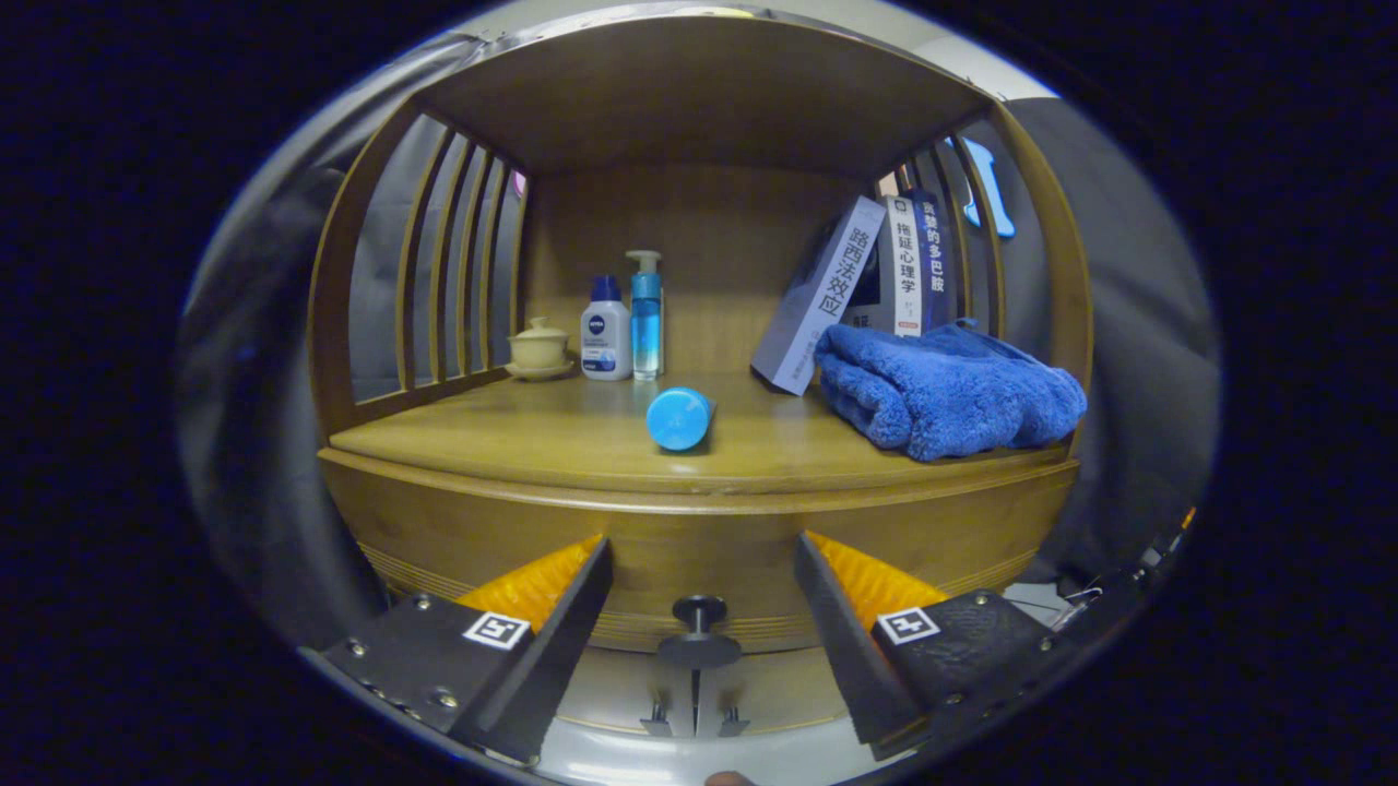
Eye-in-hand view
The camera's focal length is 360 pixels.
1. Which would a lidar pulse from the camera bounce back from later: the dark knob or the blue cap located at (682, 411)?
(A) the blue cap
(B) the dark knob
A
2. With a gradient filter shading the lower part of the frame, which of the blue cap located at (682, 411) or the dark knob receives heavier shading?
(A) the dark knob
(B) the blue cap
A
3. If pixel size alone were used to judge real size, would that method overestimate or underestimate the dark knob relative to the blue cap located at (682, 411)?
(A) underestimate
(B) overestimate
B
